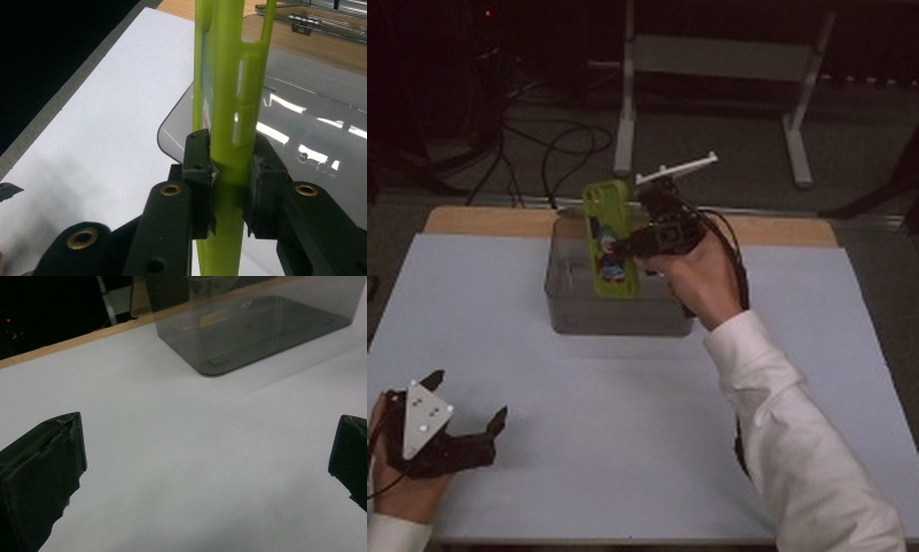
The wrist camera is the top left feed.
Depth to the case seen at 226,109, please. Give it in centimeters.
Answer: 7.5cm
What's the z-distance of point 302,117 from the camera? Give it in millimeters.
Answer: 290mm
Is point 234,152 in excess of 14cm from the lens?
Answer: no
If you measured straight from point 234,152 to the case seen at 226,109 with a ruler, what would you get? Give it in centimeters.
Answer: 1.5cm
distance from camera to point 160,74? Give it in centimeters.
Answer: 40.1cm
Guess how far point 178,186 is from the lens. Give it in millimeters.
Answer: 73mm
